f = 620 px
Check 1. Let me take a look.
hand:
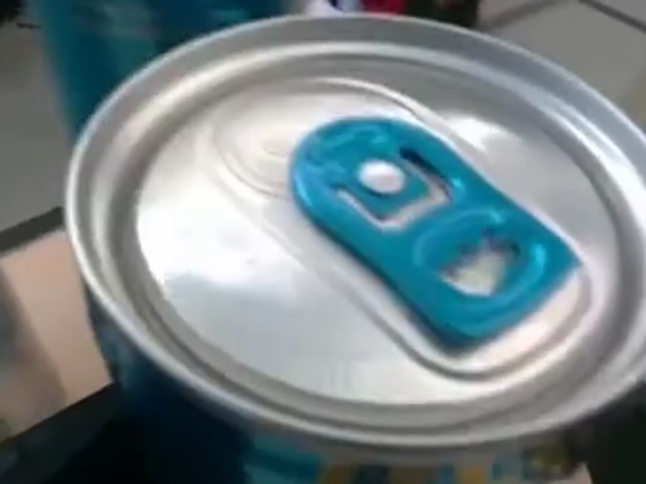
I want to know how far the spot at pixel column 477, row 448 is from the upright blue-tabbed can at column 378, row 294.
0.8 inches
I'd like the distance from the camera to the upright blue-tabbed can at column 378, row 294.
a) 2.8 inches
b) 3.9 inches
a
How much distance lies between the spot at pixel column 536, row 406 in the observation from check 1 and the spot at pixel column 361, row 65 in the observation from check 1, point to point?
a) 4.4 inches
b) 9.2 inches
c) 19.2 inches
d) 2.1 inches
d
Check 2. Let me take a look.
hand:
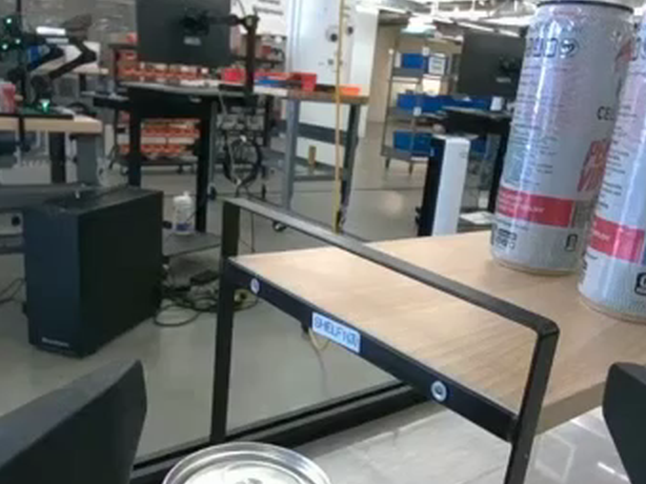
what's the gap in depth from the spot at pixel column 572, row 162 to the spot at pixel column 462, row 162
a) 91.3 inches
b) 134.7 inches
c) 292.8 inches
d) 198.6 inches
a
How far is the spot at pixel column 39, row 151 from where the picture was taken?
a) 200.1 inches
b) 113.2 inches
b
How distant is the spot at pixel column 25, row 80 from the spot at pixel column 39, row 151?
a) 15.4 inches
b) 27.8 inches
a
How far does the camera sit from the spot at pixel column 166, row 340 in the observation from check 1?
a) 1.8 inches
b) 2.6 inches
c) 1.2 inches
b
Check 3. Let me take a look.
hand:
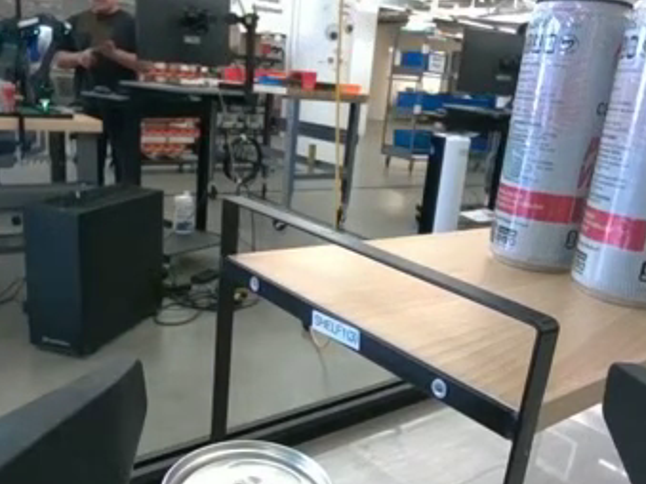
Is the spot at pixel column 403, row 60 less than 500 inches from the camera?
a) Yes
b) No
a
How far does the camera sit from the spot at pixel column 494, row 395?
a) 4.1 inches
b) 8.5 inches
b
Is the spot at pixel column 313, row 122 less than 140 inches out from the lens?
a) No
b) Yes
a
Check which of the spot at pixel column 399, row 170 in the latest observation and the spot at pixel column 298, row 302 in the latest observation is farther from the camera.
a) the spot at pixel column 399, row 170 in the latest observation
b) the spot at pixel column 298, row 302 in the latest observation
a
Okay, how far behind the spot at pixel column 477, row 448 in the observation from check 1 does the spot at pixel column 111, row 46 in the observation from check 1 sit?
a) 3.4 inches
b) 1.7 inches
b
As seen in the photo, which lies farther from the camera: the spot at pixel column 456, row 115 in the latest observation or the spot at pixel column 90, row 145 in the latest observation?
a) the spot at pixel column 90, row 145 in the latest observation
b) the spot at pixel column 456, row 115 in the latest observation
b
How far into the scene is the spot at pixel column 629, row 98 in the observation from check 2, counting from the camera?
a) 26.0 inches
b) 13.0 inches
b
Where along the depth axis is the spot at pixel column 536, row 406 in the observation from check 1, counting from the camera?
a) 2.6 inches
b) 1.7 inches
a
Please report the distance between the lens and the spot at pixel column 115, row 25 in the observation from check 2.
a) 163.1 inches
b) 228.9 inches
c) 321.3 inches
a
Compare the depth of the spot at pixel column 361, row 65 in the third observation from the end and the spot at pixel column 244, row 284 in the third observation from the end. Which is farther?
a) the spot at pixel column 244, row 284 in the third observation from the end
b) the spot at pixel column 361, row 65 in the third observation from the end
b
